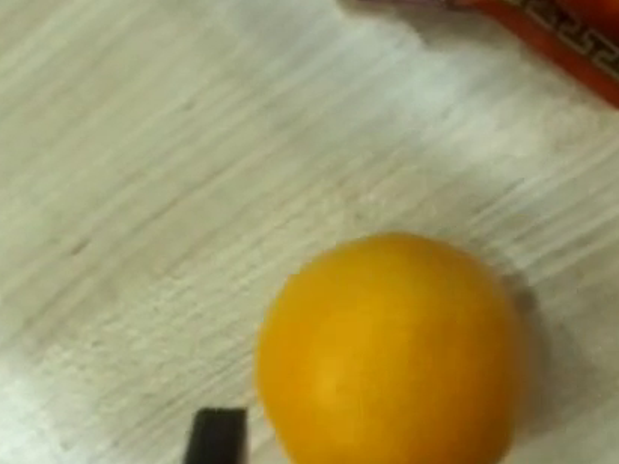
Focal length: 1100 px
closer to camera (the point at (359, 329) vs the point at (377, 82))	the point at (359, 329)
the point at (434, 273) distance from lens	216 mm
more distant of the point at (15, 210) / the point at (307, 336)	the point at (15, 210)
